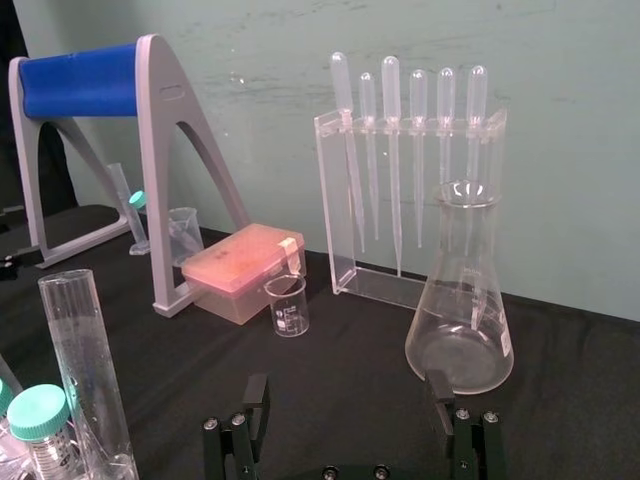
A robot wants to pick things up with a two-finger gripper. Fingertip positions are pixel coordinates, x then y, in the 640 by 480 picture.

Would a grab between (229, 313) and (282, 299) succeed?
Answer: No

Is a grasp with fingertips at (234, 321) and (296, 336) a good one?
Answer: No

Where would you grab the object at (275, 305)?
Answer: [[259, 315], [319, 303]]

